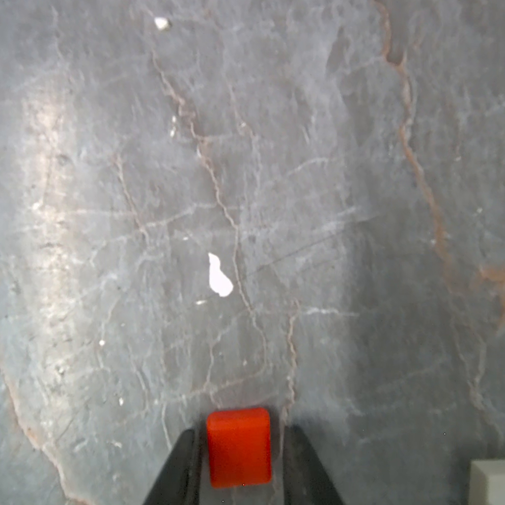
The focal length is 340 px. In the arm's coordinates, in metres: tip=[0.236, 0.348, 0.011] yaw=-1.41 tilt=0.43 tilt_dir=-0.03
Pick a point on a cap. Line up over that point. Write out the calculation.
Cap: at (239, 446)
Going straight down, the gripper lands at: (245, 443)
Offset right in the picture ≈ -0.002 m
Offset up in the picture ≈ 0.000 m
Picture right, in the arm's axes = (cos(yaw), sin(yaw)) = (cos(-1.41), sin(-1.41)) = (0.160, -0.987)
Picture up, in the arm's axes = (-sin(yaw), cos(yaw)) = (0.987, 0.160)
Move = offset right × picture right + offset up × picture up = -0.002 × (0.160, -0.987) + 0.000 × (0.987, 0.160) = (0.000, 0.002) m
Target = tip + move = (0.236, 0.348) + (0.000, 0.002) = (0.236, 0.350) m
Length of the move = √(0.000² + 0.002²) = 0.002 m
Lined up already (within 0.02 m)? 0.002 < 0.02, so yes
